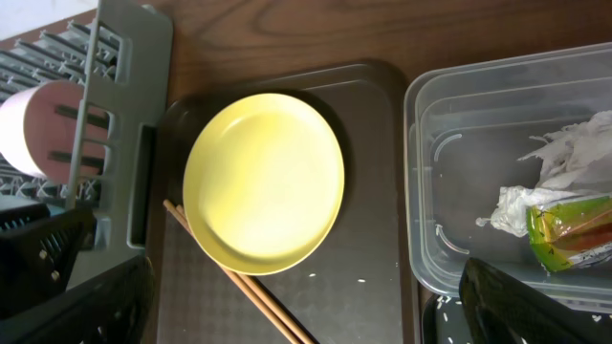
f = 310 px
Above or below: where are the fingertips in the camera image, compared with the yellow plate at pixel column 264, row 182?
Below.
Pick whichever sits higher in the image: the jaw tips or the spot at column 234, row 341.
The jaw tips.
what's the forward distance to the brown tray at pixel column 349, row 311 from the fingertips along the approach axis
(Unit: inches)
5.1 in.
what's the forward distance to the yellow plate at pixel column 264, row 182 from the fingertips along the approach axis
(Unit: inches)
8.8 in.
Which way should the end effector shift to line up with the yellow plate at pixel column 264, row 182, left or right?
Left.
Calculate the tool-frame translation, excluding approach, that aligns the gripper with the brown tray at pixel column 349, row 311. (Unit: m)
Right by 0.041 m / down by 0.160 m.
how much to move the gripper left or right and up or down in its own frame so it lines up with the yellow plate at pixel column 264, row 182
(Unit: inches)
Left by 1.7 in / down by 3.0 in.
